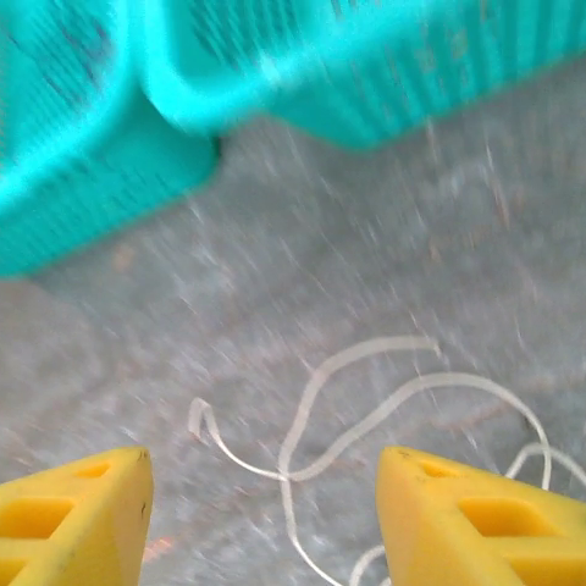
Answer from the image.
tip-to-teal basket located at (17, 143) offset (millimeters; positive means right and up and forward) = (-206, 8, 343)
